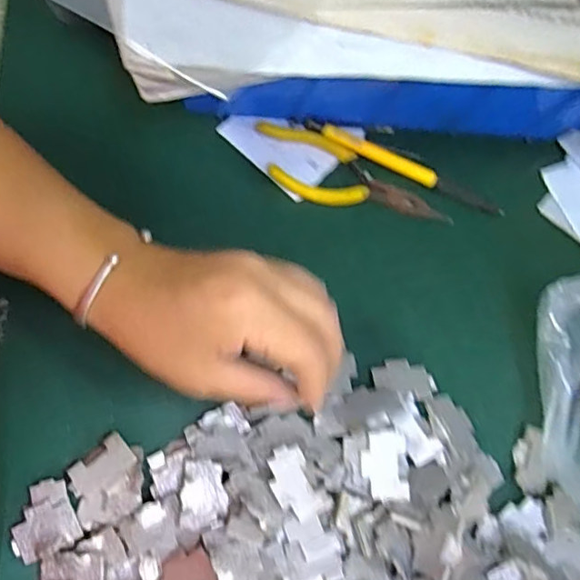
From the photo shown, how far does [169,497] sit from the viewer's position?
1.026 ft

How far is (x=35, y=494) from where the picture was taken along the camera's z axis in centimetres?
29.4

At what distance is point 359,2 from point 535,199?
0.638 ft

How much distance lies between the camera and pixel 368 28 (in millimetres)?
323

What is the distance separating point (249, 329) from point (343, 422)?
12.1 centimetres

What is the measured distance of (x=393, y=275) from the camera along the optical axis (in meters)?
0.391

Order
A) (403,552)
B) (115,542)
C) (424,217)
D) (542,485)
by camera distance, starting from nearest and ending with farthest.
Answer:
(115,542) < (403,552) < (542,485) < (424,217)

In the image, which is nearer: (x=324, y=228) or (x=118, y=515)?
(x=118, y=515)

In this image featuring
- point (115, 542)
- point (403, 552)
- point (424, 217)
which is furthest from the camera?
point (424, 217)

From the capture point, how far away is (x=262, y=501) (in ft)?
1.005

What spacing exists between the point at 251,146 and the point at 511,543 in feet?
0.938

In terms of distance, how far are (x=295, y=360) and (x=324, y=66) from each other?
161 mm

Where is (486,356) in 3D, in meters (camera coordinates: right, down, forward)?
(0.119, 0.042, 0.391)

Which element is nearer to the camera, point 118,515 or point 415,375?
point 118,515

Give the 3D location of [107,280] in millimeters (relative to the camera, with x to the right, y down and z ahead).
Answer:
(-85, -4, 254)

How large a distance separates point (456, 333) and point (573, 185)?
0.474 ft

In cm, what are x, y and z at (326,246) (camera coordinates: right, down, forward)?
(2.1, -2.9, 38.9)

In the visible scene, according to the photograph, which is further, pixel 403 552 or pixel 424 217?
pixel 424 217

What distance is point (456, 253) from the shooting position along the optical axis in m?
0.406

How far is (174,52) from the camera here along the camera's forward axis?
0.946ft

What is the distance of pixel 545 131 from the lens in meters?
0.435

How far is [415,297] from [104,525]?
0.776 feet

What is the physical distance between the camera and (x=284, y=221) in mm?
391
